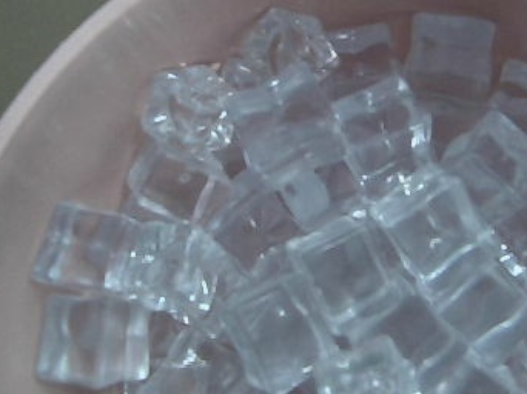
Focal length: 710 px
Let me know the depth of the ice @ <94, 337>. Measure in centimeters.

18.6

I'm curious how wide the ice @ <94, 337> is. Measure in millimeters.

27

